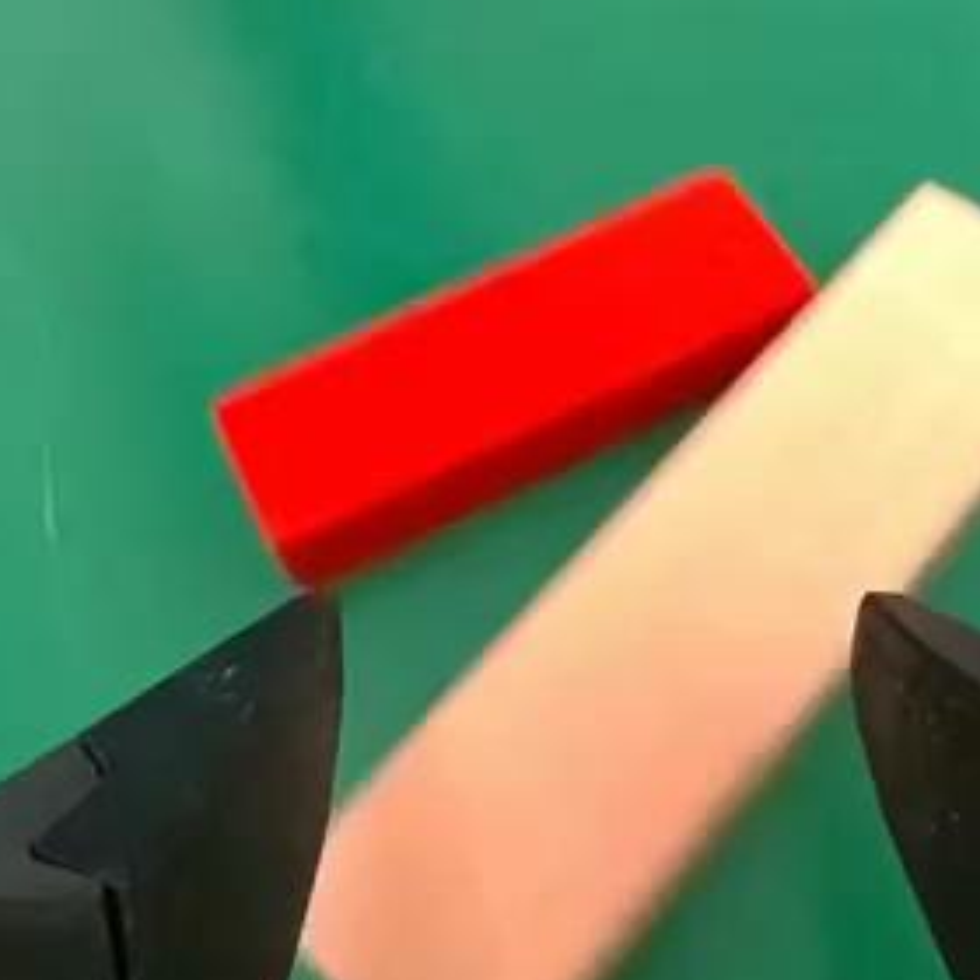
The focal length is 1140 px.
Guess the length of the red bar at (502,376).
74 millimeters
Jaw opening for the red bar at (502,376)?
27 millimeters
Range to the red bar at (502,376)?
142 millimeters
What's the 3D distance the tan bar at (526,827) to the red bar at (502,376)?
55 millimeters
